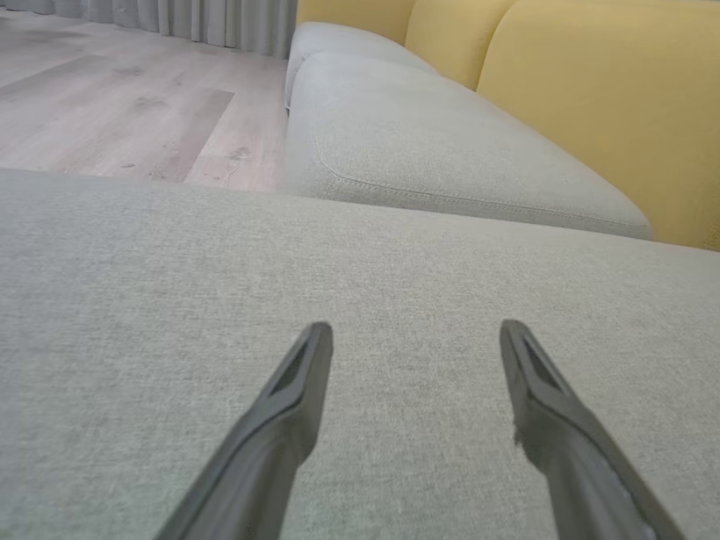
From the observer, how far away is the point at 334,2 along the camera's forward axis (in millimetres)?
2419

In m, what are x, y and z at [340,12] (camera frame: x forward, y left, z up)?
(2.442, 0.101, 1.403)

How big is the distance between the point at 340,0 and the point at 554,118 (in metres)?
1.87

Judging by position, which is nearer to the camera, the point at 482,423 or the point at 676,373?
the point at 482,423

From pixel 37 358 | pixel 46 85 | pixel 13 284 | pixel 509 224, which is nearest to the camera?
pixel 37 358

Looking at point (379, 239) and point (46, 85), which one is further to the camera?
point (46, 85)

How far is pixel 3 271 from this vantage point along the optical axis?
0.666 ft

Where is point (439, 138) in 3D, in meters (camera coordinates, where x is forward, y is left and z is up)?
(0.648, -0.120, 0.198)

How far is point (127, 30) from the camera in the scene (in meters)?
3.07

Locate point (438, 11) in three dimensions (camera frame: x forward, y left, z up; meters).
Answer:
(1.965, -0.357, 1.166)

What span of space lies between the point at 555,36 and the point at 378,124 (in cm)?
71.4

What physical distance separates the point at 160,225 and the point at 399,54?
5.607ft

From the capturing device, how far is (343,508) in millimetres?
129

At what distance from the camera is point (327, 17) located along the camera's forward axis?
2.46 meters

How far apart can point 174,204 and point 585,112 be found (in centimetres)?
90.2

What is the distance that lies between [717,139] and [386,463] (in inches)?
28.95

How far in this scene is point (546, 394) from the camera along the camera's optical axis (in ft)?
0.25

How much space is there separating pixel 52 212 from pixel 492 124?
2.433 feet

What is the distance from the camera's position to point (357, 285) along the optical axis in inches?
9.16

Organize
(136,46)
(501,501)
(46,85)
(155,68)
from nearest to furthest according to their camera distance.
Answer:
1. (501,501)
2. (46,85)
3. (155,68)
4. (136,46)

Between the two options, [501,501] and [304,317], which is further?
[304,317]

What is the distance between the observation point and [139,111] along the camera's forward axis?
1.65 metres

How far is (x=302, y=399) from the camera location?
0.272 ft
